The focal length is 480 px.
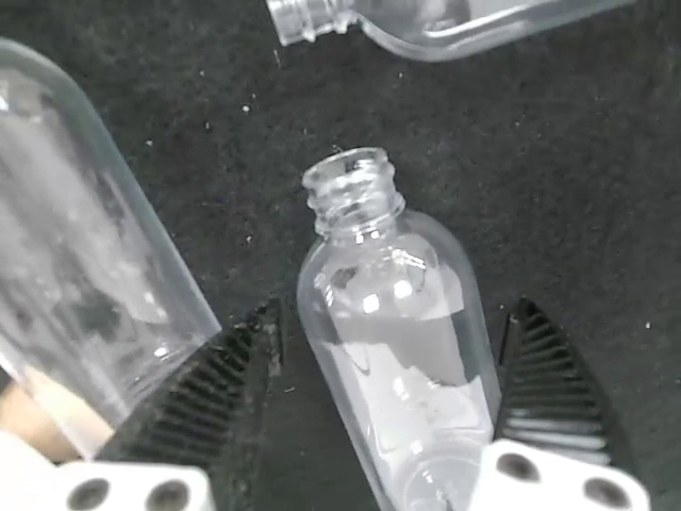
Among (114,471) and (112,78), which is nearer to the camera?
(114,471)

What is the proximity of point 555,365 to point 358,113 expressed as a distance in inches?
2.93

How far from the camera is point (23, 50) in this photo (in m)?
0.11

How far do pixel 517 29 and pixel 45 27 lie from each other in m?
0.11

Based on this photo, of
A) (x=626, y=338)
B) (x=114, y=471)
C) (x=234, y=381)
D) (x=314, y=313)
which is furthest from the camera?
(x=626, y=338)

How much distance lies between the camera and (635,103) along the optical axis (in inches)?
5.14

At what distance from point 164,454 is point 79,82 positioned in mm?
85

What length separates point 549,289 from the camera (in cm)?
14.8

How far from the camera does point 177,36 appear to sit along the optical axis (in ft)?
0.37

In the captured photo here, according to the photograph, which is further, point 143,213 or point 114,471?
point 143,213

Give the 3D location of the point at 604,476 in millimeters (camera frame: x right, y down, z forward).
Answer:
(41, 34, 73)

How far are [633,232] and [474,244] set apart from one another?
0.163 feet

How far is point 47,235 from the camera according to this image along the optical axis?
122 millimetres

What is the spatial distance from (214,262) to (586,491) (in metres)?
0.10

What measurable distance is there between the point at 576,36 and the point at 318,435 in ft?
0.45

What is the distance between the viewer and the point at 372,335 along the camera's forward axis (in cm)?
12.4

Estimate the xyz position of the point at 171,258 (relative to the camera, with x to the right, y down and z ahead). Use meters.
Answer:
(-0.044, 0.002, 0.129)

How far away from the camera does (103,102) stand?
11.5 cm

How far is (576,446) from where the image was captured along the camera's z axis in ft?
0.26

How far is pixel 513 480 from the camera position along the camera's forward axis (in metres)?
0.07

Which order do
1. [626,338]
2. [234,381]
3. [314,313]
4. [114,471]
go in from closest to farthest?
[114,471], [234,381], [314,313], [626,338]

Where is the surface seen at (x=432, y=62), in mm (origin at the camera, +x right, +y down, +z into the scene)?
(24, -47, 120)

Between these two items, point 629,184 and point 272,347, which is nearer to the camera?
point 272,347
